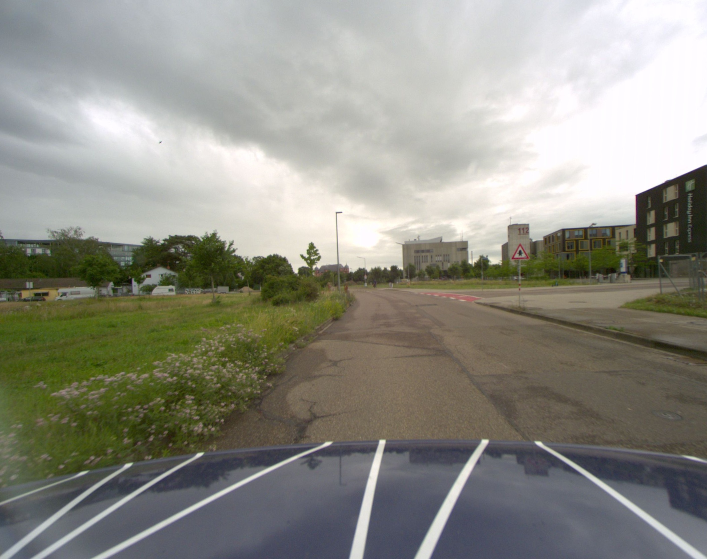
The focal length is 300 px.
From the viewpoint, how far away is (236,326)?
11.3 metres

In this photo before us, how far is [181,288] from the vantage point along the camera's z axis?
82.9 m

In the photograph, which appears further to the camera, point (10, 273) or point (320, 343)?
point (10, 273)

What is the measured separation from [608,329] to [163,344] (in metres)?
12.2

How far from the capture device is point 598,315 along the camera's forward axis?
10.7 metres

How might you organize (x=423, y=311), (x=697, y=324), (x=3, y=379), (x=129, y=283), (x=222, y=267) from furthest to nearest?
1. (x=129, y=283)
2. (x=222, y=267)
3. (x=423, y=311)
4. (x=697, y=324)
5. (x=3, y=379)

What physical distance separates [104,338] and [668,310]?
18866 mm

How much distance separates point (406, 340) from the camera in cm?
875

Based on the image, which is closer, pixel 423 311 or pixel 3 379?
pixel 3 379

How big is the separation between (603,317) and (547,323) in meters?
2.48

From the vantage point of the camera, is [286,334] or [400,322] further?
[400,322]

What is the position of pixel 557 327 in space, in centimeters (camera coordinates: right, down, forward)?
(640, 151, 887)

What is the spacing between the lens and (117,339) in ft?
34.1

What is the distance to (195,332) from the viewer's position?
34.5 feet

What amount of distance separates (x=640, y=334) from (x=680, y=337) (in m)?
0.74

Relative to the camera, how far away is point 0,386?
5.38 m

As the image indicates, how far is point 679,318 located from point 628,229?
291 ft

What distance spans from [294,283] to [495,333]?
59.7 feet

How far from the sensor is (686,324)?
794 cm

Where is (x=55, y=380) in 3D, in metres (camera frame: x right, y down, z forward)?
(-4.67, 1.61, 5.27)

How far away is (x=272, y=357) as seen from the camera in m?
6.00

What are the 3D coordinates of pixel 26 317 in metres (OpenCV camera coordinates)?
(-15.29, 1.83, 15.98)

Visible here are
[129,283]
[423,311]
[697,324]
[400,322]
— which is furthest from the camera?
[129,283]
